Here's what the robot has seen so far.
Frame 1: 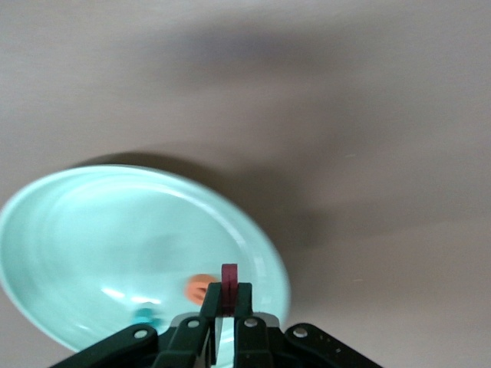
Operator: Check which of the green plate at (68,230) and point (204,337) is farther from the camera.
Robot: the green plate at (68,230)
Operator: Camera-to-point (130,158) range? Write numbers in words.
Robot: eighteen centimetres
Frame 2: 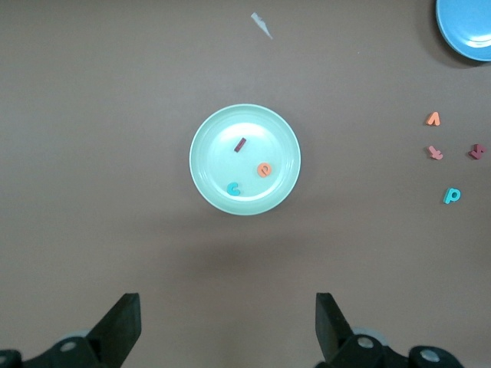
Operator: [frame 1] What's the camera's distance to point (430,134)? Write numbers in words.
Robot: seventeen centimetres
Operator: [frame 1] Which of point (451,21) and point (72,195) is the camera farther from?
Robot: point (72,195)
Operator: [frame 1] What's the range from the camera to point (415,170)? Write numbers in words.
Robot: eighteen centimetres
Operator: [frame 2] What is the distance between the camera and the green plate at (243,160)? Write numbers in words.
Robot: fifty-four centimetres
